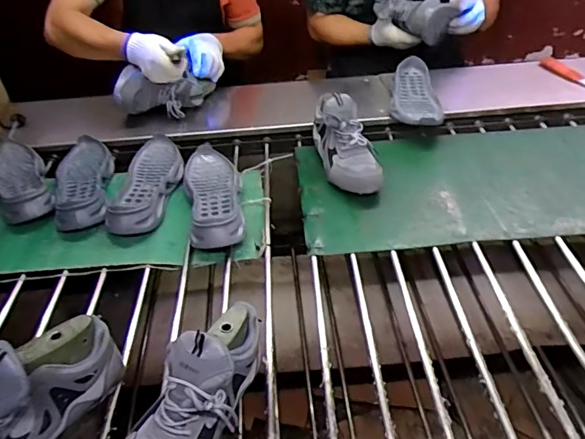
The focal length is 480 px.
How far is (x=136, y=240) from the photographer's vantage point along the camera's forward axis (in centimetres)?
85.8

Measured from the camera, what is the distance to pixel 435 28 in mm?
1230

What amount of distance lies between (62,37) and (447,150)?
3.279ft

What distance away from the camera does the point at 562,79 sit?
3.900 ft

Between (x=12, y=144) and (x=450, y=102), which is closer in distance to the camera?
(x=12, y=144)

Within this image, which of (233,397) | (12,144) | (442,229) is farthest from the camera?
(12,144)

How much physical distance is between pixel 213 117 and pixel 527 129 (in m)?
0.759

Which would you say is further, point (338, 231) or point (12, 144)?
point (12, 144)

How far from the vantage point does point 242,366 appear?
1.885ft

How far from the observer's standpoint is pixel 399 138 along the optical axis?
1081mm

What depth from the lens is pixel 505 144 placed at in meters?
1.057

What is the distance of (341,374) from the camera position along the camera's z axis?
0.987m

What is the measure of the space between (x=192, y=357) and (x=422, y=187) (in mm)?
597

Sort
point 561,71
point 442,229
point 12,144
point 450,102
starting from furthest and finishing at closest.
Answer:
1. point 450,102
2. point 561,71
3. point 12,144
4. point 442,229

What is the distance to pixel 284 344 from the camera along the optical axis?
1038 millimetres

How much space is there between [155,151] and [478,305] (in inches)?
31.87

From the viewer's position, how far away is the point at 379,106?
117.3 cm

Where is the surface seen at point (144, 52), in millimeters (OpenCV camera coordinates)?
(-321, -360, 1038)

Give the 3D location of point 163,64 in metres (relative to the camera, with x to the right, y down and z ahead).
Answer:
(-0.288, -0.347, 1.076)

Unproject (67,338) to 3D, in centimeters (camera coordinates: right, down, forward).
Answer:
(-26.6, 14.1, 56.8)

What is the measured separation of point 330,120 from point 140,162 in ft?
1.336

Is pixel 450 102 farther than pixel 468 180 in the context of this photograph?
Yes

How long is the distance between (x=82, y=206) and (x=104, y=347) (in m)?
0.345
